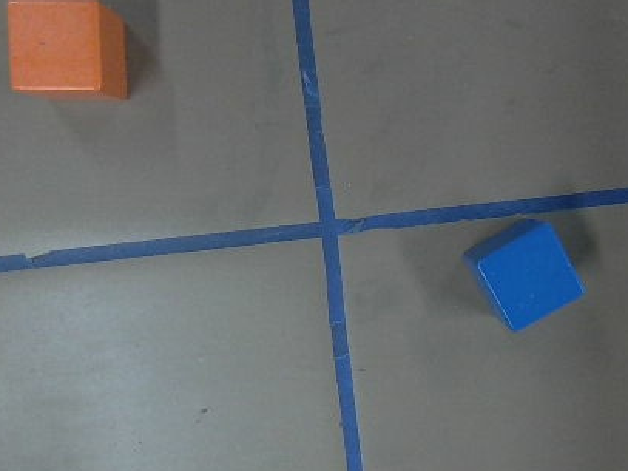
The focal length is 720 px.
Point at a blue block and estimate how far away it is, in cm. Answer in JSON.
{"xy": [523, 272], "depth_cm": 41.7}
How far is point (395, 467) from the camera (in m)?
0.480
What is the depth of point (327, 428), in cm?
47.4
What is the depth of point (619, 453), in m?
0.488
